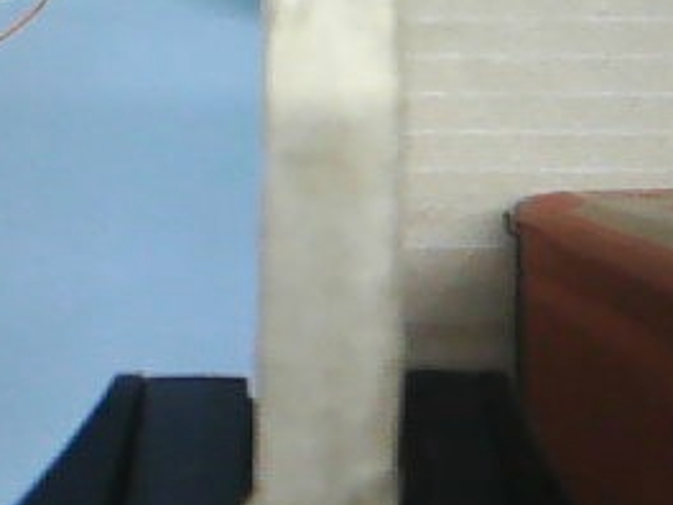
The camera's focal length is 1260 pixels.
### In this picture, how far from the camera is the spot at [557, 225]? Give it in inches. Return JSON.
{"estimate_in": 7.4}

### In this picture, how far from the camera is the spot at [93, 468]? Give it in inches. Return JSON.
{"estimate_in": 3.7}

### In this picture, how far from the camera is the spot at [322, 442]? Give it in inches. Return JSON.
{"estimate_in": 3.3}

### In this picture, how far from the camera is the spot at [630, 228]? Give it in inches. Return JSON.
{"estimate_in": 6.6}

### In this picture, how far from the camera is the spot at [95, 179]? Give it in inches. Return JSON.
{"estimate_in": 63.2}

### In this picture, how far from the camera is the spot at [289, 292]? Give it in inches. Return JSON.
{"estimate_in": 3.3}

